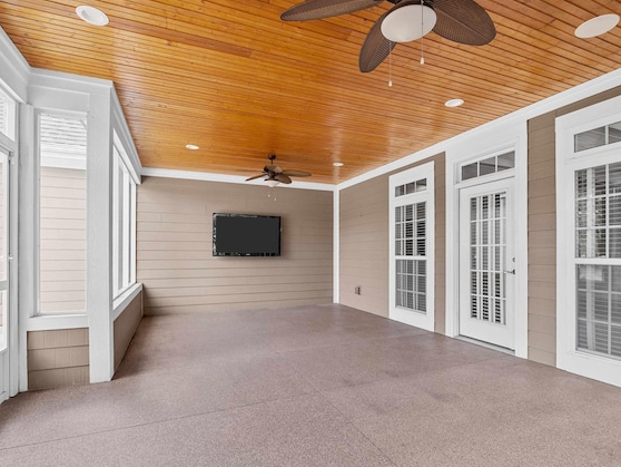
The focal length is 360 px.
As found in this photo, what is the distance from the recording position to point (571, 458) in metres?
1.93

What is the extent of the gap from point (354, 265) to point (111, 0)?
587 cm

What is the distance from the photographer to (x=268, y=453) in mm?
2052

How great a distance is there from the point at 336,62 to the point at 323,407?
108 inches

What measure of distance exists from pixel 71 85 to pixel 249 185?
4124 mm

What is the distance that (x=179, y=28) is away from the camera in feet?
8.34

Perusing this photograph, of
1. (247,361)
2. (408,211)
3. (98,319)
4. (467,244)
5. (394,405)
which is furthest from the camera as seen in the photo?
(408,211)

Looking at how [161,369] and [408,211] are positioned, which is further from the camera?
[408,211]

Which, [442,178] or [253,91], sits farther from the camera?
[442,178]

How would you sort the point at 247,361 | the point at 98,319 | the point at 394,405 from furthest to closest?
1. the point at 247,361
2. the point at 98,319
3. the point at 394,405

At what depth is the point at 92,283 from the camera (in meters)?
3.20

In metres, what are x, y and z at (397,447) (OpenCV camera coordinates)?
(0.53, 1.29, 2.08)

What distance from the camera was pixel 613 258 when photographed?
3.06 meters

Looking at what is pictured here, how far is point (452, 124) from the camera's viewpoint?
14.4 feet

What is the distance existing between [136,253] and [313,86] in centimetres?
473

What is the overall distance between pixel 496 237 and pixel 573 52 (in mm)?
2091

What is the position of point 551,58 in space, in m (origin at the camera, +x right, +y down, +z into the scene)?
(1.97, -1.42, 2.89)

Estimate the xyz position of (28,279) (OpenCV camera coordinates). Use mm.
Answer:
(-2322, 381, 3009)

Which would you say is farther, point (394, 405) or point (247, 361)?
point (247, 361)

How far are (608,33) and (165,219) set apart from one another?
6471 millimetres

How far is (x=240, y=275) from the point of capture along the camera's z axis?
718 centimetres

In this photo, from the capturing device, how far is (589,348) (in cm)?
323

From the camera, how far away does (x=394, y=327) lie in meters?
5.46
